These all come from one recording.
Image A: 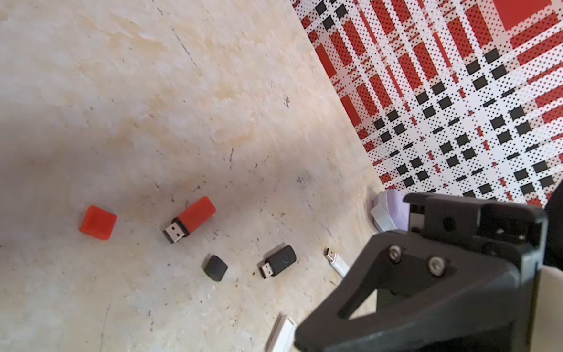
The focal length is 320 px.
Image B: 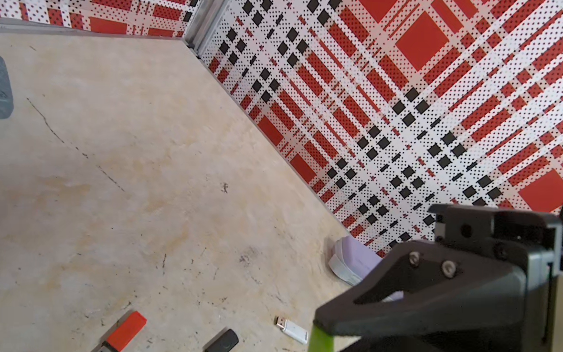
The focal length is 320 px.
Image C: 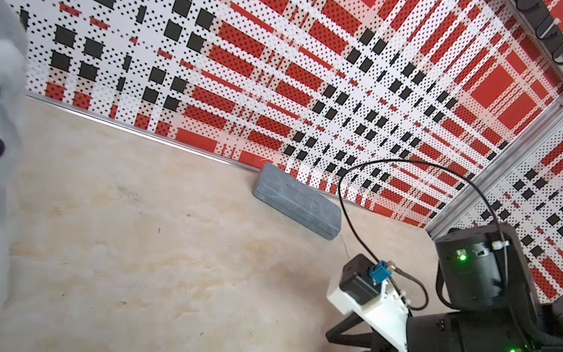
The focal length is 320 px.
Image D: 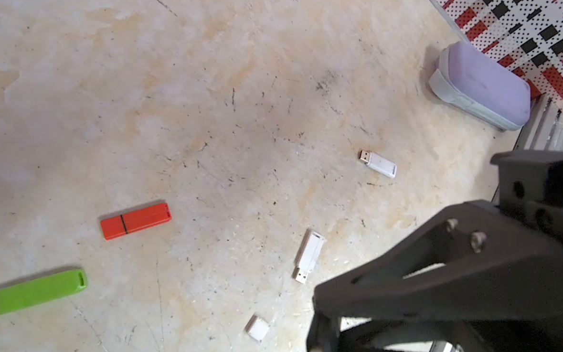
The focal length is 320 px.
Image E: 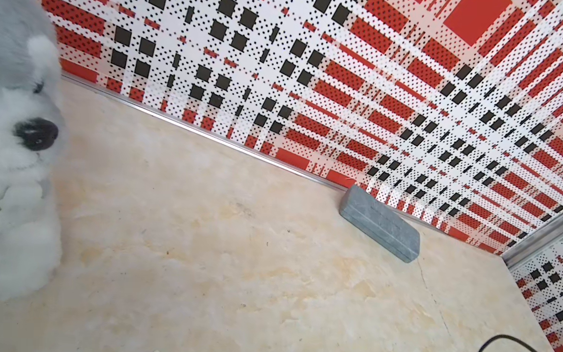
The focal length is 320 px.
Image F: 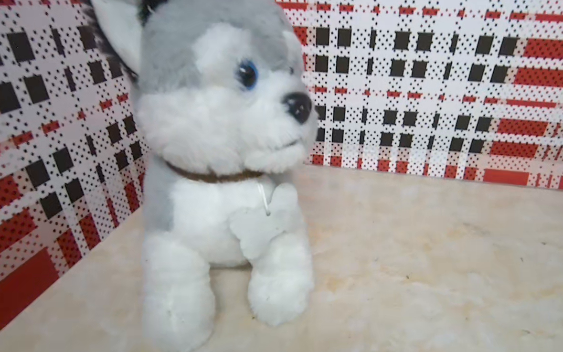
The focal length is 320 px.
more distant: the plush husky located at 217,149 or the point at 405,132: point at 405,132
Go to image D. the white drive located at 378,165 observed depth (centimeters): 40.4
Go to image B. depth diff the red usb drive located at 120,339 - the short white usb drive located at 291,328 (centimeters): -12.5
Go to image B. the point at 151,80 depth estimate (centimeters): 58.8
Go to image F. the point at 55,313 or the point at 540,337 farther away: point at 55,313
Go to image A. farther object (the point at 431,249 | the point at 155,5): point at 155,5
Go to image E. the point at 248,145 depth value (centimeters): 60.5
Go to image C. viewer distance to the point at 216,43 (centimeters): 49.6
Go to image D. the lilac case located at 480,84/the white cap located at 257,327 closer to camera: white cap
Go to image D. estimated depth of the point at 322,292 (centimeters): 12.3
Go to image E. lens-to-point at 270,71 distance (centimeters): 52.6
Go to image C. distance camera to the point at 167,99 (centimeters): 53.6
